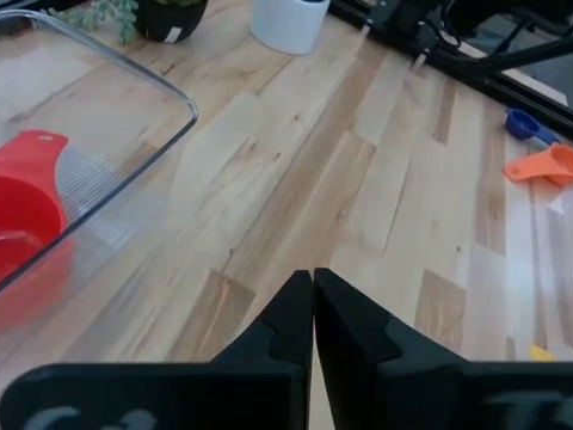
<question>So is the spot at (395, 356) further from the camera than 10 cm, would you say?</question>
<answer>nope</answer>
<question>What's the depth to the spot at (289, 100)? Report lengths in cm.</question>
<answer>47.8 cm</answer>
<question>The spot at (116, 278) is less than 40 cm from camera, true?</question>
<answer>yep</answer>
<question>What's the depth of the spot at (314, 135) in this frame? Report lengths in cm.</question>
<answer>45.1 cm</answer>
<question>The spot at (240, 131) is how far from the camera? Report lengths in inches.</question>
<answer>16.3 in</answer>
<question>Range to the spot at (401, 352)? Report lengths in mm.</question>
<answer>61 mm</answer>
